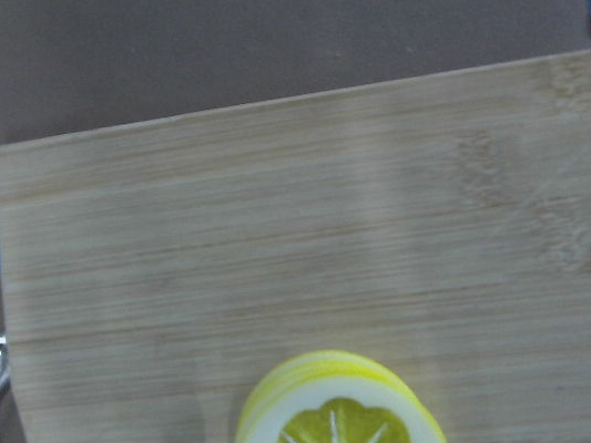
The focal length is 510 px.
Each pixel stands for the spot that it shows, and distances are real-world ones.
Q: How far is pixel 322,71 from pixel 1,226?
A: They're about 4.9 inches apart.
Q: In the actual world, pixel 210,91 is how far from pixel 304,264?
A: Somewhere around 2.7 inches.
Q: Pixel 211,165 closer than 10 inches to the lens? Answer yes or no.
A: yes
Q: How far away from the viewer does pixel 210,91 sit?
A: 7.1 inches or so.
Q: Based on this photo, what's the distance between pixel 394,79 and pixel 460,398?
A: That's roughly 4.2 inches.
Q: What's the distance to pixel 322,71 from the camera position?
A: 6.9 inches, roughly.
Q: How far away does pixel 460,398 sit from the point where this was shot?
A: Looks like 6.3 inches.
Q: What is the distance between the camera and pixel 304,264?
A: The depth is 6.6 inches.
